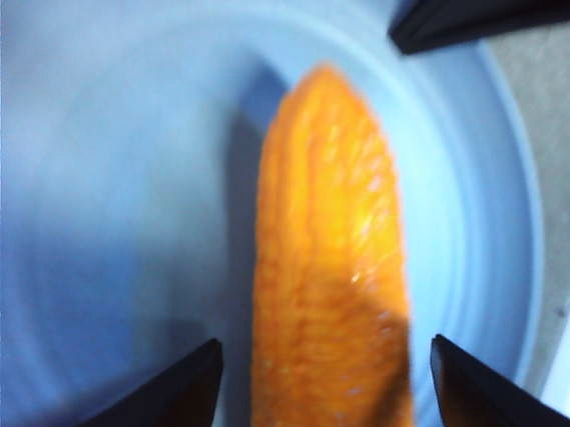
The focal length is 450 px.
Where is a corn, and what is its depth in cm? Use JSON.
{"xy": [333, 417], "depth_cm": 11.7}
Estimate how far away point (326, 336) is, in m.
0.119
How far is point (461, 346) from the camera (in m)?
0.244
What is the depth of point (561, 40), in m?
0.336
